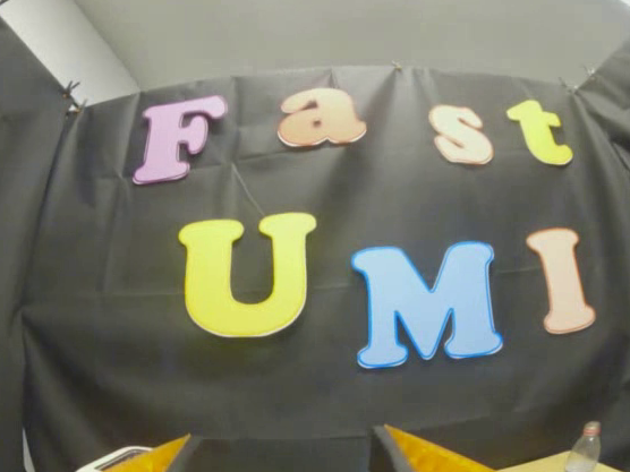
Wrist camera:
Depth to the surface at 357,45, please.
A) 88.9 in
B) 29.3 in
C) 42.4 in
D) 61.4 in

A

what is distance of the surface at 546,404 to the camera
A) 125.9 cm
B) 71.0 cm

B

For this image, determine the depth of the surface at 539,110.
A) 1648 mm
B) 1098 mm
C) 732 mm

B

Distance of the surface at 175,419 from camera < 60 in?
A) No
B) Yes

B

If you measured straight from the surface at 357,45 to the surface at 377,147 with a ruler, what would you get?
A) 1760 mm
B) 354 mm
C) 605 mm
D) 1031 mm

A

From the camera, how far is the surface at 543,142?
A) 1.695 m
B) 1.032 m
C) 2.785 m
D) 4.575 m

B

